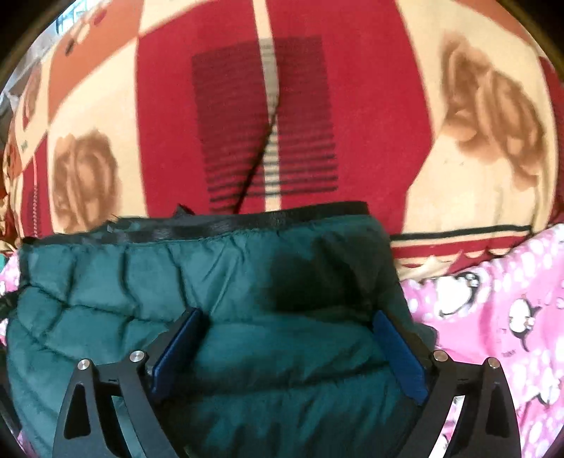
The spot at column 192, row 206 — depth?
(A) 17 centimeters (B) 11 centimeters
(A) 17 centimeters
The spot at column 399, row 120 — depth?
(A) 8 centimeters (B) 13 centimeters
(B) 13 centimeters
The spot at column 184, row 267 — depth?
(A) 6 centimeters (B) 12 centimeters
(B) 12 centimeters
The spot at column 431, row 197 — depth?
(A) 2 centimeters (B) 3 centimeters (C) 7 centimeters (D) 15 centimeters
(D) 15 centimeters
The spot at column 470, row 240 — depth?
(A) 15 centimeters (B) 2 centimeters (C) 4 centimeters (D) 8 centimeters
(A) 15 centimeters
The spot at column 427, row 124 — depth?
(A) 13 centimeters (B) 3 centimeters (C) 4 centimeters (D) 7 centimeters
(A) 13 centimeters
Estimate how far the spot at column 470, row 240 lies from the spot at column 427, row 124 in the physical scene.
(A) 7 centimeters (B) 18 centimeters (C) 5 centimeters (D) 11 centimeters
(D) 11 centimeters
